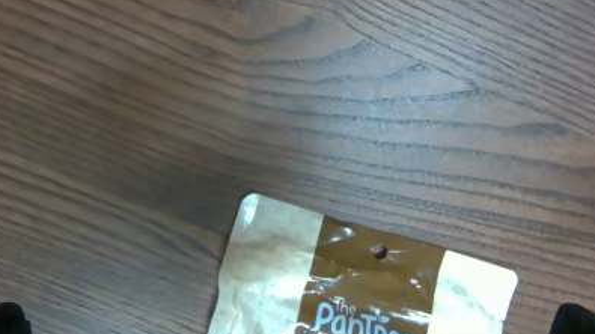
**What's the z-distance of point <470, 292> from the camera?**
26.9 cm

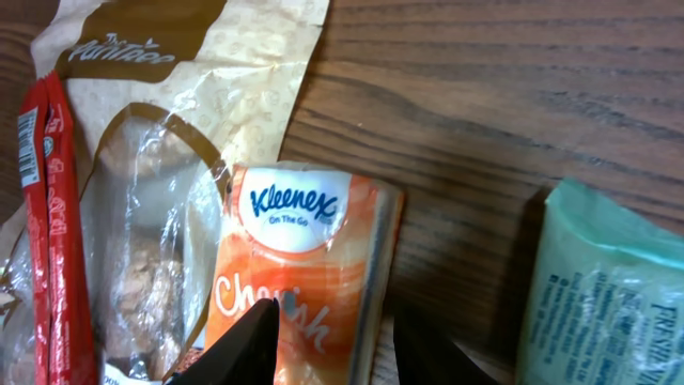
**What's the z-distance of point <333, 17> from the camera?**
12.8 cm

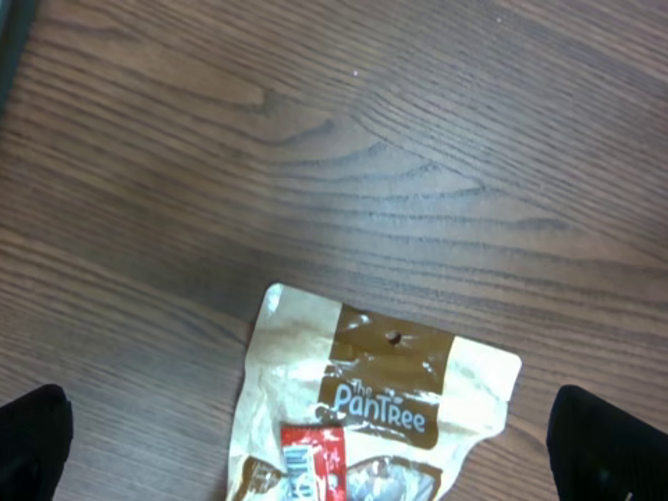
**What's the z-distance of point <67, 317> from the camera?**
24.4 cm

